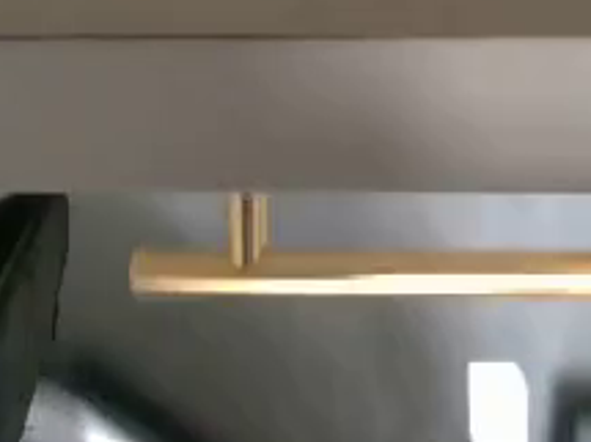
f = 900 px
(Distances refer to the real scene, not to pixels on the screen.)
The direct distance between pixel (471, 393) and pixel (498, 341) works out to 4 centimetres.
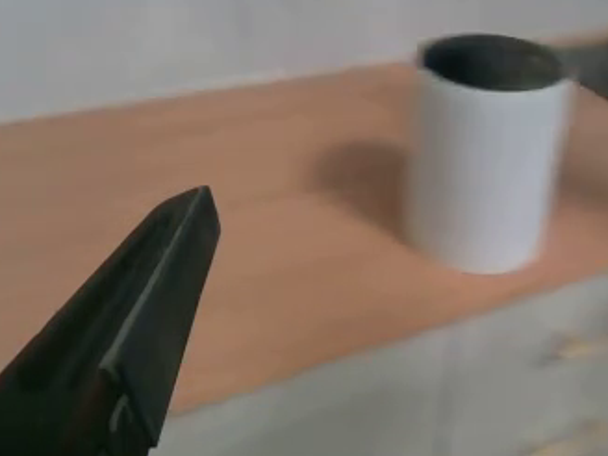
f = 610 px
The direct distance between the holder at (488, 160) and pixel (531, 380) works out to 34 centimetres.
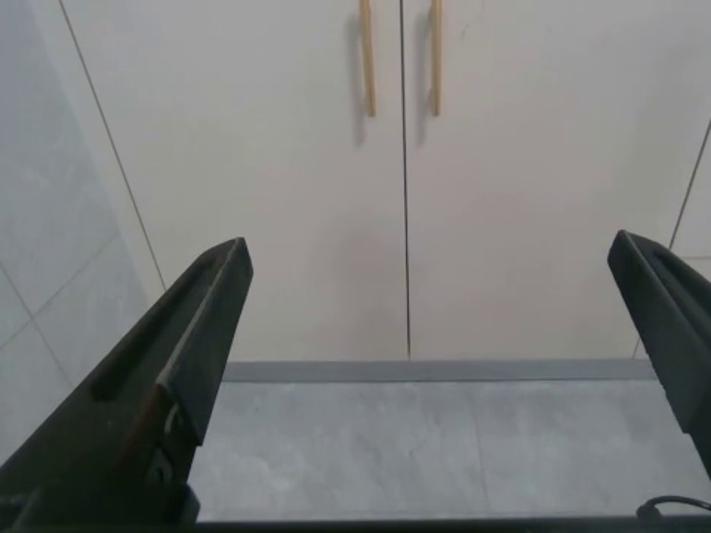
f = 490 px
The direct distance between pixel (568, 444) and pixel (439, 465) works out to 24 centimetres.
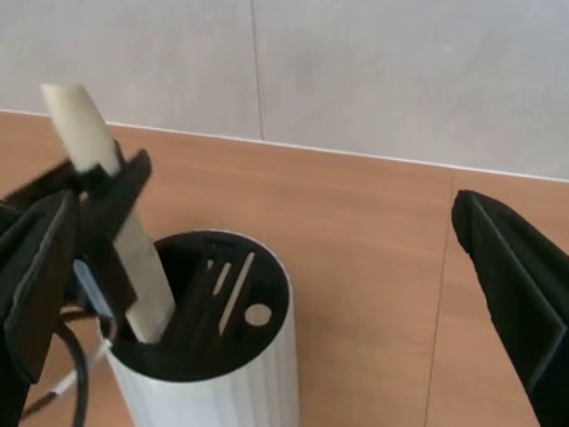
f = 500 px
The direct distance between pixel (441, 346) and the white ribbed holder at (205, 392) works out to 33 centimetres.
